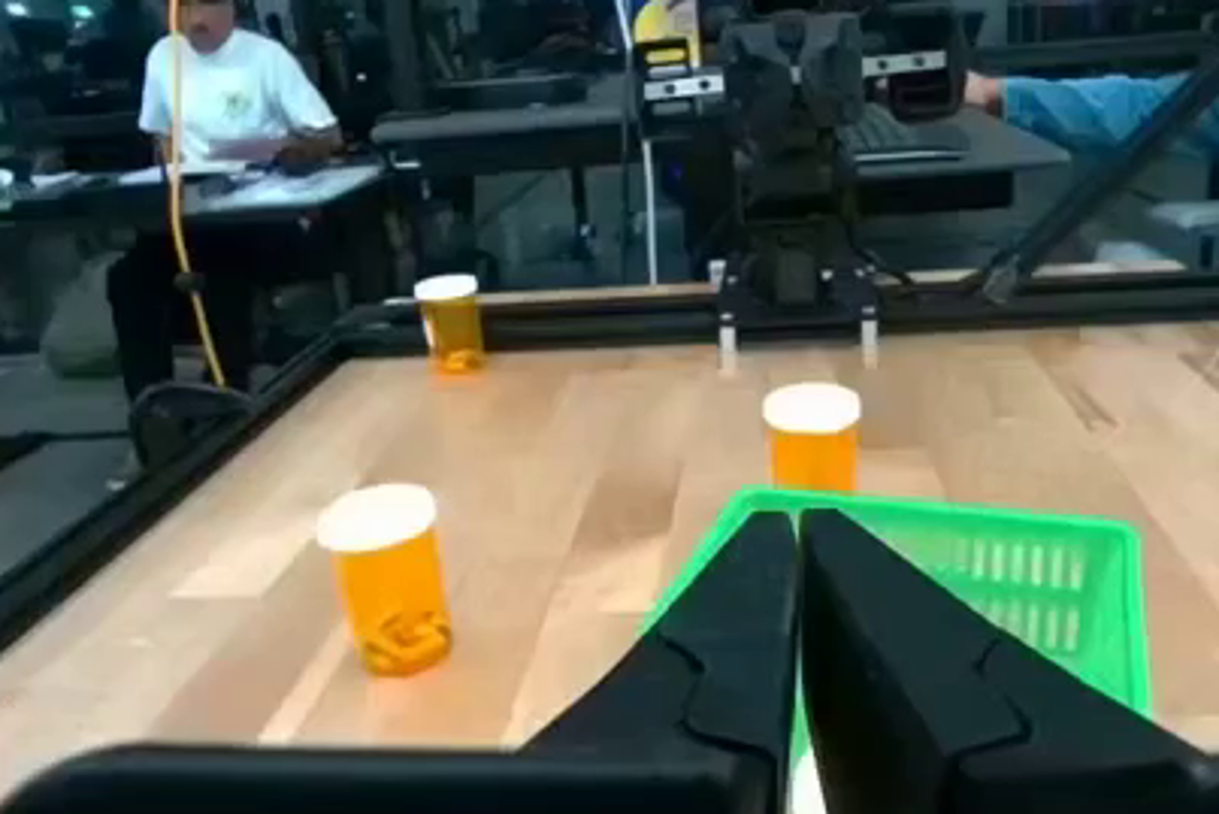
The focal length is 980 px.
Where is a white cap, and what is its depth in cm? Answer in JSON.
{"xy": [373, 518], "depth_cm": 38.2}
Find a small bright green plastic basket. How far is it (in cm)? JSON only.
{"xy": [1039, 567], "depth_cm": 36.7}
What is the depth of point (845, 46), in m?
0.538
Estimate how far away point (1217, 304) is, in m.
0.731
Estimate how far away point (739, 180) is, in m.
0.721
